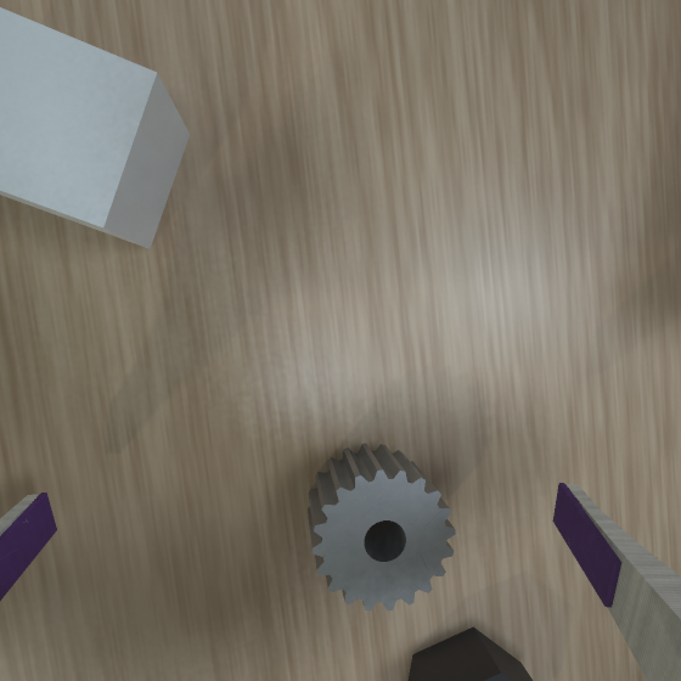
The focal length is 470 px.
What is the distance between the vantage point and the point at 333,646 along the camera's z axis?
126mm

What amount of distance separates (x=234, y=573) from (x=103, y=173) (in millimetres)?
99

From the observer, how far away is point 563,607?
134 mm

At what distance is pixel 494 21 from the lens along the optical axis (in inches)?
4.74

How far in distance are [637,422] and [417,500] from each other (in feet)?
0.24

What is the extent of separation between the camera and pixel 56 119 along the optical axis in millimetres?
82

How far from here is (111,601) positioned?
0.388ft

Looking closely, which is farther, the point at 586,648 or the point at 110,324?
the point at 586,648

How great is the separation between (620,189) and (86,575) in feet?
0.57

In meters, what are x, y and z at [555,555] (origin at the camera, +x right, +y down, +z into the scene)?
(0.061, 0.061, 0.132)

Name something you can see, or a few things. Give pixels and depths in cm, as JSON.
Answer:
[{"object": "block", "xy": [85, 131], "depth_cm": 8.3}, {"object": "gear", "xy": [387, 545], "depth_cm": 11.1}]

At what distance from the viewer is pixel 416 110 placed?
119mm

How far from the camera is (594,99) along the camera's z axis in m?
0.12

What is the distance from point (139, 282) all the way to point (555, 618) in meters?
0.15

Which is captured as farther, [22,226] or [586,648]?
[586,648]

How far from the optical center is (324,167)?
118 mm

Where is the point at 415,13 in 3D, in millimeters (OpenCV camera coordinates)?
(19, -82, 118)
